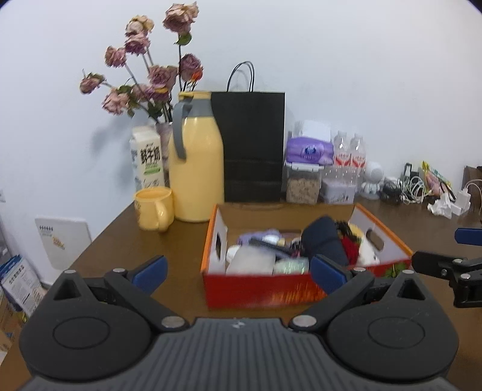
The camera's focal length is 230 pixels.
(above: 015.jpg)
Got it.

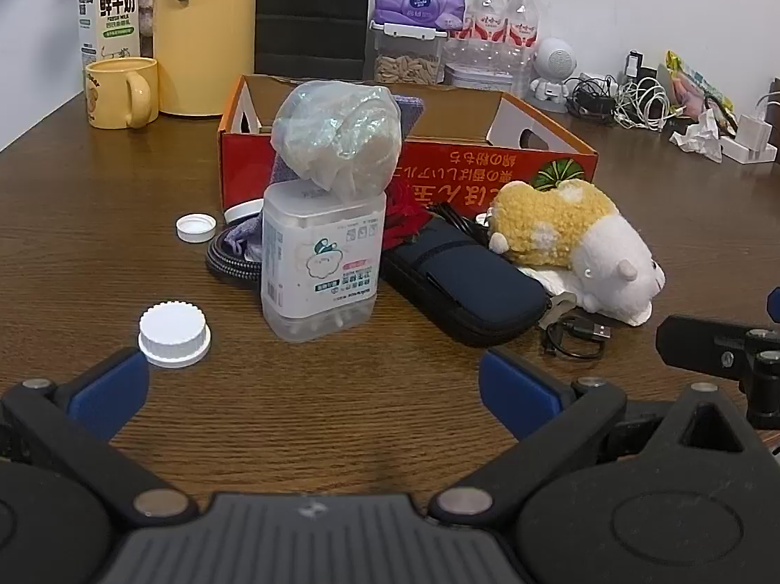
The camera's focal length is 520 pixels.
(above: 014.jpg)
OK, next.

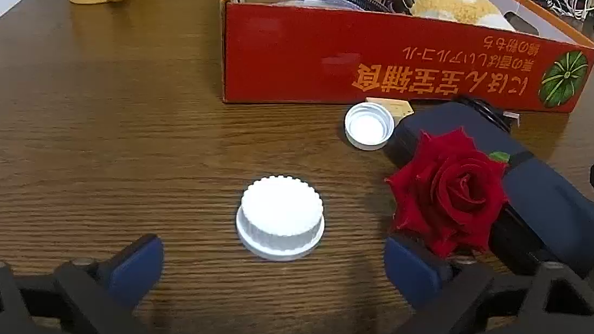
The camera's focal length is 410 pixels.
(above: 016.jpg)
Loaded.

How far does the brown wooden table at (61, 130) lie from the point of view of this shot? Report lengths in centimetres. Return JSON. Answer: {"estimate_cm": 23.8}
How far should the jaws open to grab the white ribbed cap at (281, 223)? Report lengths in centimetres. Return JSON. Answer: {"estimate_cm": 4.0}
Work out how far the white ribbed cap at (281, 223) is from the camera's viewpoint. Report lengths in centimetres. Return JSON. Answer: {"estimate_cm": 17.1}
